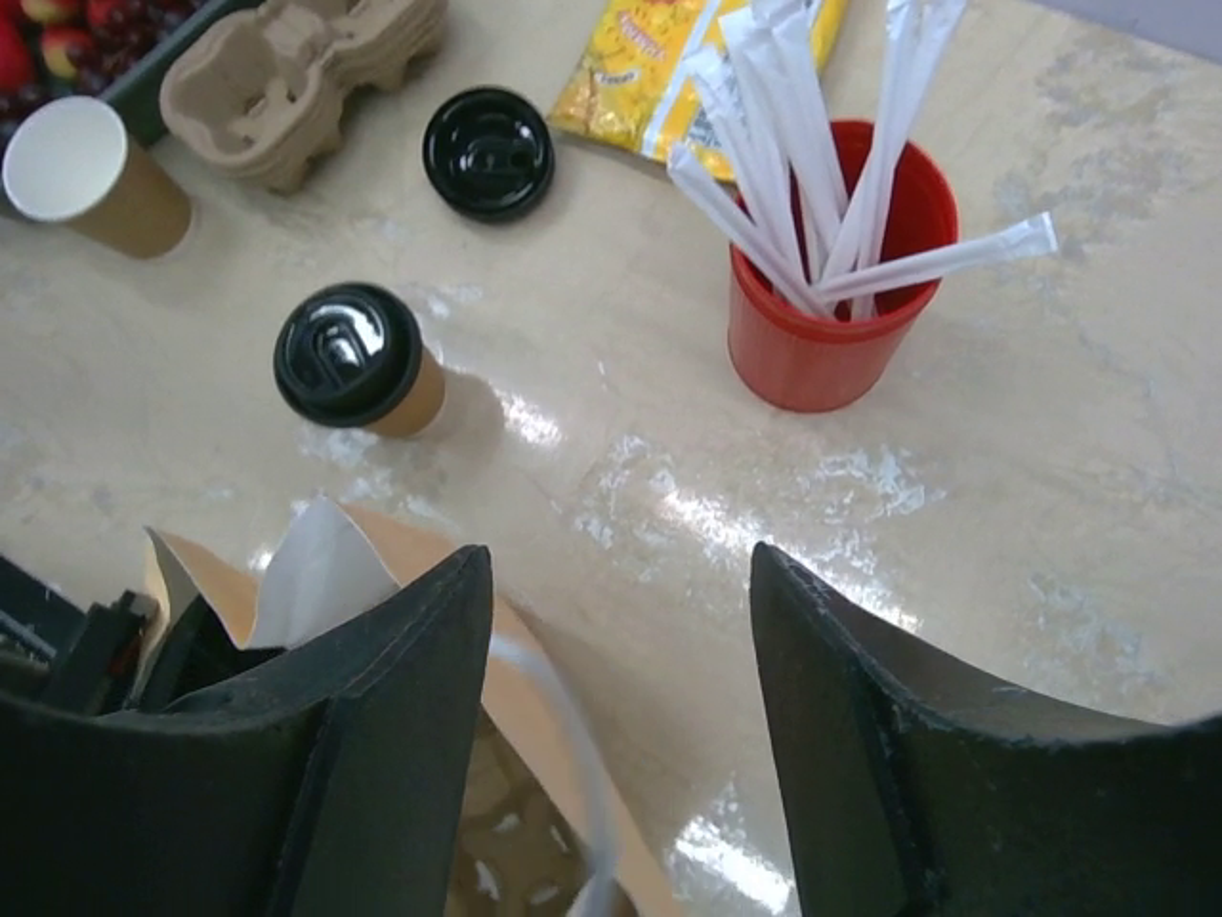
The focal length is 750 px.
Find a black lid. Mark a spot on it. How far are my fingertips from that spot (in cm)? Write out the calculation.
Where the fingertips would meet: at (619, 560), depth: about 14.9 cm
Black lid: at (489, 157), depth: about 52.8 cm
Ahead = object depth - fingertip depth = 52.8 - 14.9 = 37.9 cm
Right of the fingertips: about -9.5 cm
Down from the fingertips: about -23.8 cm
Total distance = sqrt(ahead^2 + right^2 + down^2) = sqrt(37.9^2 + (-9.5)^2 + (-23.8)^2) = 45.8 cm
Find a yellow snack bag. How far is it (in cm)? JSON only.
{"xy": [631, 100], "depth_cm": 52.0}
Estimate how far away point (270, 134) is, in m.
0.499
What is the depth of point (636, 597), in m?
0.480
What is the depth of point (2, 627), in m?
0.530
